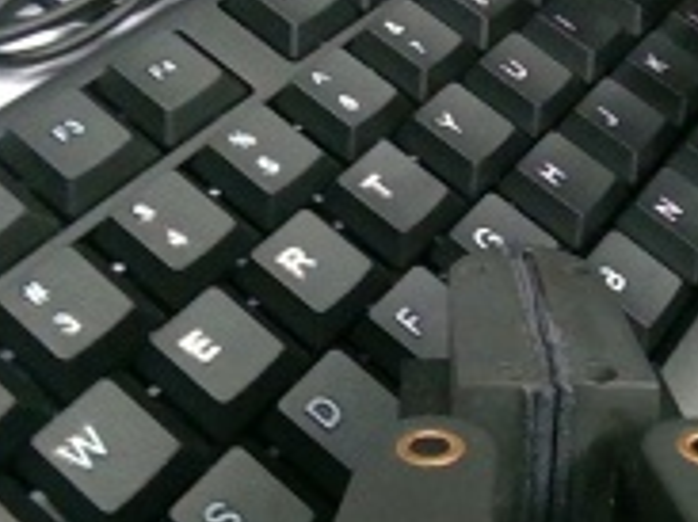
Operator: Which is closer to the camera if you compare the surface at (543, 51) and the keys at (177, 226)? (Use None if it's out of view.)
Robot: keys at (177, 226)
